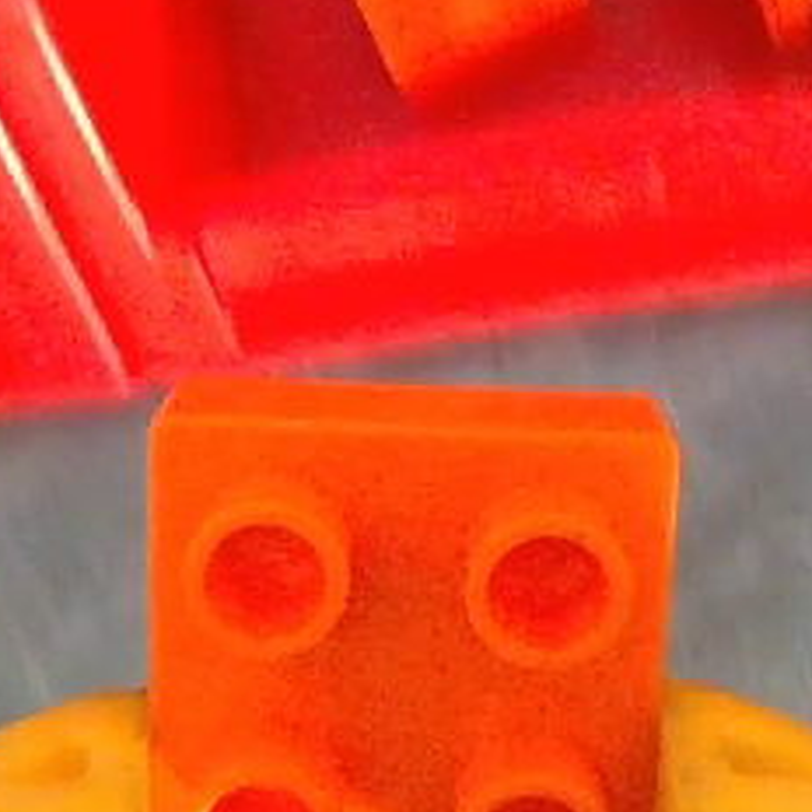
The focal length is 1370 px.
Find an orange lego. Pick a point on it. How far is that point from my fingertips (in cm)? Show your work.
Where the fingertips would meet: at (418, 762), depth ≈ 9.3 cm
Orange lego: at (411, 582), depth ≈ 8.3 cm
Ahead = object depth − fingertip depth = 8.3 − 9.3 = -1.0 cm
Right of the fingertips ≈ -0.1 cm
Down from the fingertips ≈ -1.5 cm
Total distance = √(ahead² + right² + down²) = √((-1.0)² + (-0.1)² + (-1.5)²) = 1.8 cm
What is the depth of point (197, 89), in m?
0.206
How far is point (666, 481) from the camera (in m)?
0.083
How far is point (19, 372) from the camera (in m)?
0.193
